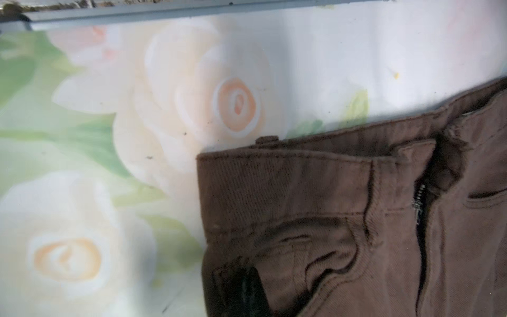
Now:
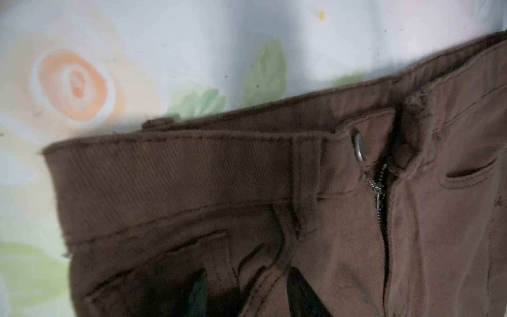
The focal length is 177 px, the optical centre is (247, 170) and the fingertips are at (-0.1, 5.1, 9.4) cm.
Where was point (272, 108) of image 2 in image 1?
[345, 133]
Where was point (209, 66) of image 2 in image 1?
[320, 103]
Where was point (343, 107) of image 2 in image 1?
[394, 135]
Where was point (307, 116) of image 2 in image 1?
[368, 141]
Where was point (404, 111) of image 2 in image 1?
[443, 142]
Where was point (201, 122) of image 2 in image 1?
[298, 141]
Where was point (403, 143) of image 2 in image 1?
[443, 169]
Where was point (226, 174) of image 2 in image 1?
[320, 188]
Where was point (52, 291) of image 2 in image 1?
[183, 264]
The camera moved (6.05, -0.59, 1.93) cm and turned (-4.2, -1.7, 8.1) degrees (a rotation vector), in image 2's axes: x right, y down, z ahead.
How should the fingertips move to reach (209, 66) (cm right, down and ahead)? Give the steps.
Match in image 1: (320, 103)
Lens distortion: small
Without the rotation = (320, 103) rotated by (4.2, 1.7, -8.1) degrees = (317, 76)
Parallax in x = 317 - 209 = 108 px
Pixels from centre = 317 - 247 = 70 px
Depth = (focal length * move right - pixels from centre * move ahead) / parallax = (177 * 6.05 - 70 * 1.93) / 108 = (1070.85 - 135.1) / 108 = 935.75 / 108 = 8.7 cm
Right of the camera ≈ -1.8 cm
Down from the camera ≈ -4.8 cm
From the fingertips = (right, down, depth) - fingertips = (-1.8, -4.8, 8.7) - (-0.1, 5.1, 9.4) = (-1.7, -9.9, -0.7) cm
Is that point where the fingertips would close? no
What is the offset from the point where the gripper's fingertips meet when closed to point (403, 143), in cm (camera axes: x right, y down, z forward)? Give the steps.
Match in image 1: (443, 169)
Lens distortion: small
Without the rotation = (443, 169) rotated by (4.2, 1.7, -8.1) degrees = (454, 127)
Parallax in x = 454 - 403 = 51 px
Pixels from centre = 454 - 247 = 207 px
Depth = (focal length * move right - pixels from centre * move ahead) / parallax = (177 * 6.05 - 207 * 1.93) / 51 = (1070.85 - 399.51) / 51 = 671.34 / 51 = 13.2 cm
Right of the camera = (x - centre x) * depth / focal length = (403 - 247) * 13.2 / 177 = 11.6 cm
Down from the camera = (y - centre y) * depth / focal length = (143 - 170) * 13.2 / 177 = -2.0 cm
From the fingertips = (right, down, depth) - fingertips = (11.6, -2.0, 13.2) - (-0.1, 5.1, 9.4) = (11.7, -7.1, 3.8) cm
Is that point where the fingertips would close? no
